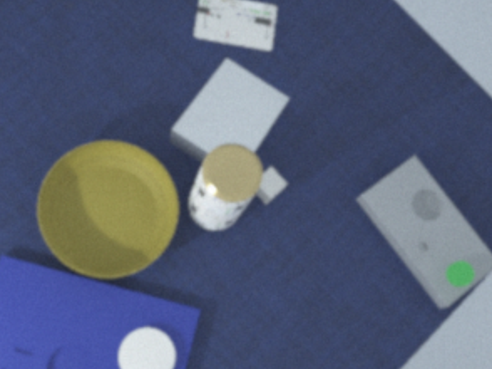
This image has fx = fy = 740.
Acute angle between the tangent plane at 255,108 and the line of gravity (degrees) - 71°
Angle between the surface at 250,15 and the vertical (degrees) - 90°
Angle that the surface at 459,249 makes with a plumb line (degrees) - 90°
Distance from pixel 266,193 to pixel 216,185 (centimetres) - 13.0 centimeters
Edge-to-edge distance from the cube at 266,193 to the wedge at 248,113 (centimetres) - 1.7 centimeters
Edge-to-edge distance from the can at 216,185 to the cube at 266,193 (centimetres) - 1.7 centimeters
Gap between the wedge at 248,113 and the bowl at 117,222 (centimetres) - 3.3 centimeters
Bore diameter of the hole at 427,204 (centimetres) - 3.4 centimeters
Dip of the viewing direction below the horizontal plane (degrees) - 73°
